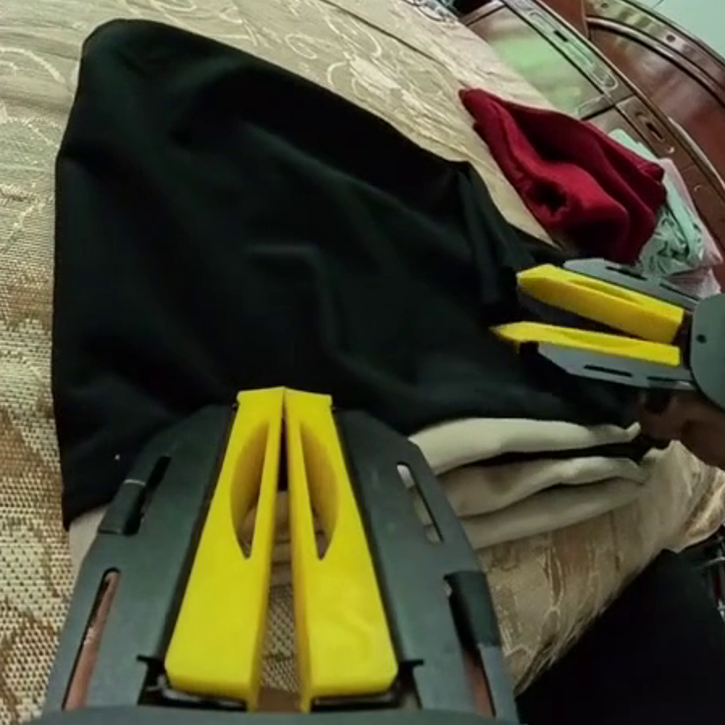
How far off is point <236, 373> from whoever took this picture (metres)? In camera coordinates, point <236, 373> has a depth of 0.170 metres.
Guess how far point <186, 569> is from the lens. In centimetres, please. In camera coordinates, point <186, 569> has a depth of 6.9 centimetres.
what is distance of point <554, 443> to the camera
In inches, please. The estimated depth of point <554, 443> from the camera is 9.5 inches.
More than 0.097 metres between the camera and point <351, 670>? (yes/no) No
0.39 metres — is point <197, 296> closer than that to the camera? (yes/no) Yes
